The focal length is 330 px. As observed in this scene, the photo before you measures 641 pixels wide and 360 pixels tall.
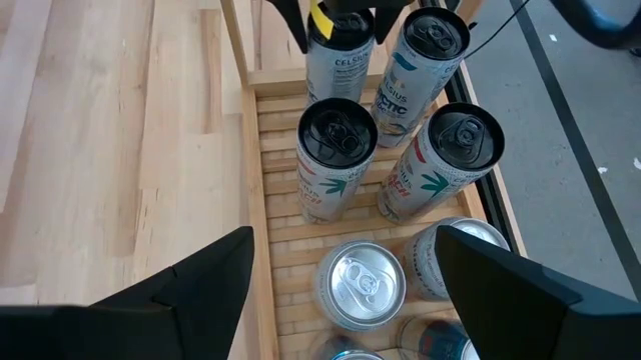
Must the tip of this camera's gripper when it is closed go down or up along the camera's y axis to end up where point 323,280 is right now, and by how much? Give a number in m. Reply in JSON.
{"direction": "down", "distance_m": 0.051}

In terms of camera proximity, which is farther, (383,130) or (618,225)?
(618,225)

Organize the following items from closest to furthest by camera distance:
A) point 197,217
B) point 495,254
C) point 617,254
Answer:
point 495,254
point 197,217
point 617,254

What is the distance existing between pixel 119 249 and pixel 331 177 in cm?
25.7

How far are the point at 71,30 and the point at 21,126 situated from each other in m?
0.15

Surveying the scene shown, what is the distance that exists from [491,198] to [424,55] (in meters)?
0.20

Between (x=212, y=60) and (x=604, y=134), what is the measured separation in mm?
1654

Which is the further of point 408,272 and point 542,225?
point 542,225

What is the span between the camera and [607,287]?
1.16 m

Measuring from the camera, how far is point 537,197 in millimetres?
1255

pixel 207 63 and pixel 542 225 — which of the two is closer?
pixel 207 63

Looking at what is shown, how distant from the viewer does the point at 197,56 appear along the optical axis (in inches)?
17.05

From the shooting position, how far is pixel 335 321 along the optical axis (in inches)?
9.07

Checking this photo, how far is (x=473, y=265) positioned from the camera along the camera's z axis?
8.5cm

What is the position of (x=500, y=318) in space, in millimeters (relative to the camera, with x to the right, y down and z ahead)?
(42, 32, 75)

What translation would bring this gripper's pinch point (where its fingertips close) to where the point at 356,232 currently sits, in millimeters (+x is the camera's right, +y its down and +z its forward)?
(32, 37, 251)

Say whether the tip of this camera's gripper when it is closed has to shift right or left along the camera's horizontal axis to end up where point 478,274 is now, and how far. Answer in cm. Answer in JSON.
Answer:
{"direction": "right", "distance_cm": 3.0}

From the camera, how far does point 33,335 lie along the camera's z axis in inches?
1.44

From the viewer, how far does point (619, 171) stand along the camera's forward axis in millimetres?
1321

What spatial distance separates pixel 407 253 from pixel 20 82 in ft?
1.64

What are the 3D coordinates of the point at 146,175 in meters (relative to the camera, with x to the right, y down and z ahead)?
(-0.195, -0.008, 0.371)

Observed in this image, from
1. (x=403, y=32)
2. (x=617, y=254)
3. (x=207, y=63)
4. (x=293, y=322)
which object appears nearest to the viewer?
(x=403, y=32)

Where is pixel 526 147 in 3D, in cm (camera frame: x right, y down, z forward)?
(85.6, -14.3, 132.8)

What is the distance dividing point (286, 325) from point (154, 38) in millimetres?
405

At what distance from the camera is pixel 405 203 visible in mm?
307

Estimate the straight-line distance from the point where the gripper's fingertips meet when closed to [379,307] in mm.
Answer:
135

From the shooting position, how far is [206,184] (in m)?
0.37
